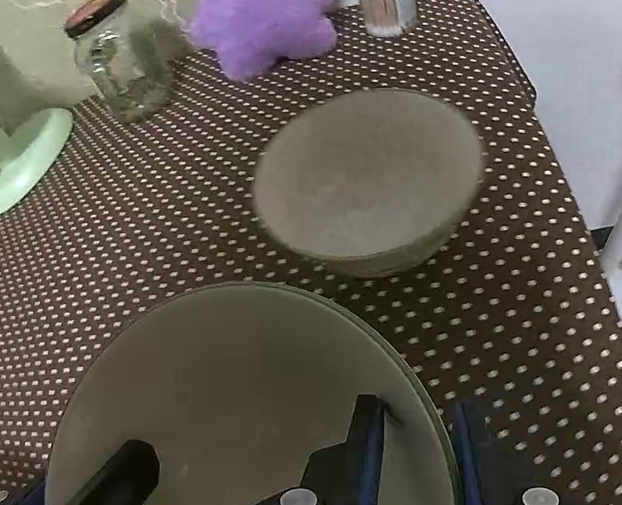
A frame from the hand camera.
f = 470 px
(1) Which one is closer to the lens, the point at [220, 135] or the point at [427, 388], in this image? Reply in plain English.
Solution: Looks like the point at [427, 388].
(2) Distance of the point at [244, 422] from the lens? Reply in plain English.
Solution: Close to 14.4 cm.
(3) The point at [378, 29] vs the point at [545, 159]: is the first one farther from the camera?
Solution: Yes
